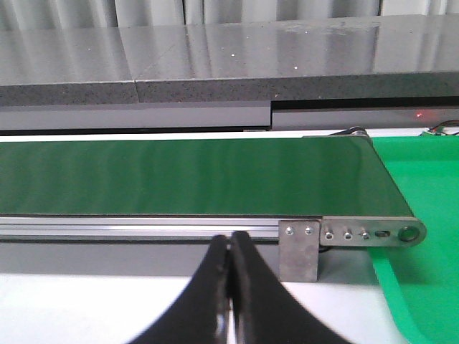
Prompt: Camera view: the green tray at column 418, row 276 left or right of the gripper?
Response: right

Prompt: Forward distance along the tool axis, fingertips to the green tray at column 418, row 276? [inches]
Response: 6.4

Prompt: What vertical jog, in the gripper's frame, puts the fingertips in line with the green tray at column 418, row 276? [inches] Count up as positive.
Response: -5.2

